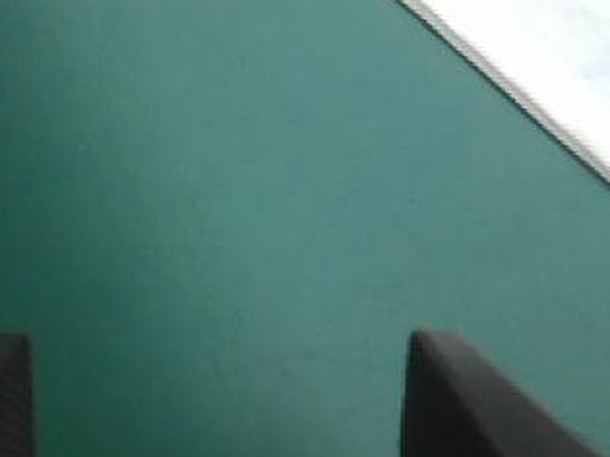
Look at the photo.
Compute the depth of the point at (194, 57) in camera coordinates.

14.4 inches.

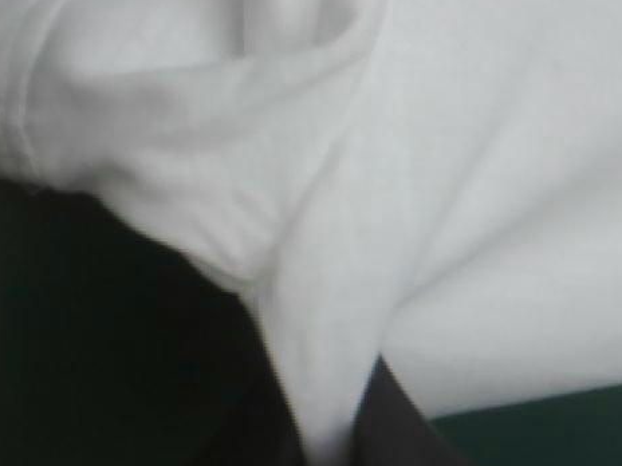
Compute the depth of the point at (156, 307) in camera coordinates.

5.5 inches.

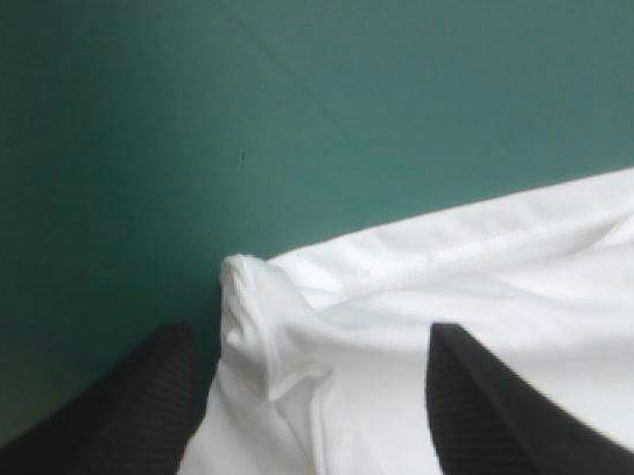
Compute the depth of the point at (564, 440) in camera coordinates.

3.0 inches.

